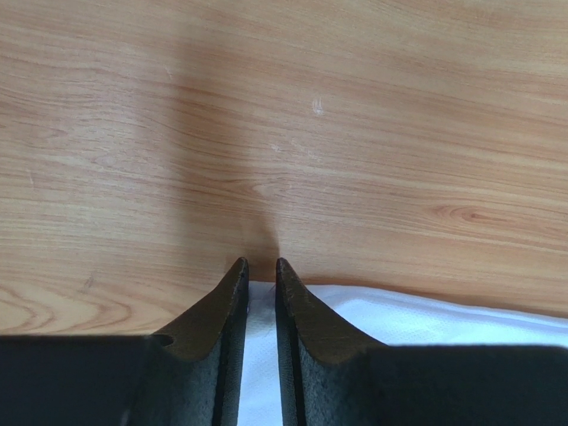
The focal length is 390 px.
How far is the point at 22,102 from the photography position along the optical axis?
0.110 meters

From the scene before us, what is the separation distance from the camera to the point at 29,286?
137 mm

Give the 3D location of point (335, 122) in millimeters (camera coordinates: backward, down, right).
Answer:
(-133, -31, 17)

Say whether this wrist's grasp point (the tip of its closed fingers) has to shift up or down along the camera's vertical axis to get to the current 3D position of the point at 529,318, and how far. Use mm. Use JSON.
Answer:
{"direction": "down", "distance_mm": 32}

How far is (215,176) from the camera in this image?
0.133m

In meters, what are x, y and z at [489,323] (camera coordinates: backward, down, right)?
(-0.191, 0.054, 0.100)

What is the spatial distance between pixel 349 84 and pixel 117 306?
120 mm

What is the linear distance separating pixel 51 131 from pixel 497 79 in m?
0.151

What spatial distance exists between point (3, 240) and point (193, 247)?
0.066 metres

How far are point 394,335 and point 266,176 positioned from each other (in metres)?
0.102

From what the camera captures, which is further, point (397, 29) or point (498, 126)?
point (498, 126)

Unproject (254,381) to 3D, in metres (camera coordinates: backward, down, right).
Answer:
(-0.181, 0.080, -0.014)

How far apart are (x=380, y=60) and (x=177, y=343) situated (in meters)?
0.107

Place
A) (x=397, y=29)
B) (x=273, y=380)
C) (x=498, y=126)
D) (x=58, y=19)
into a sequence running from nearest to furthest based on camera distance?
1. (x=58, y=19)
2. (x=397, y=29)
3. (x=498, y=126)
4. (x=273, y=380)

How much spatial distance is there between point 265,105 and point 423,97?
0.182 feet

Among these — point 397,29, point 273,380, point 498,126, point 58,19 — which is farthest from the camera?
point 273,380

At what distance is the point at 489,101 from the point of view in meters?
0.142

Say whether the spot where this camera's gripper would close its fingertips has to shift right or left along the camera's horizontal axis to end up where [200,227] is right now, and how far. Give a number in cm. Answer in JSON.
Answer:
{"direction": "left", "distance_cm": 2.2}

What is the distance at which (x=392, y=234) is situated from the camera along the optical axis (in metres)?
0.159

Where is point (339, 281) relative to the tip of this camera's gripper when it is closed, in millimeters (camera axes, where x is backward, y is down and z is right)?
(-16, 9, 32)

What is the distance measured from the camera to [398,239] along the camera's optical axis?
6.34 inches

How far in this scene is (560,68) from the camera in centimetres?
14.2

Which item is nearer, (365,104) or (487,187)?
(365,104)

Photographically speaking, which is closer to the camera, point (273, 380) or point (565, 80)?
point (565, 80)

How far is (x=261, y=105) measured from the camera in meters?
0.126

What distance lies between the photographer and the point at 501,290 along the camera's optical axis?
0.187m

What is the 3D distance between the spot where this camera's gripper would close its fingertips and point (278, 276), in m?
0.024
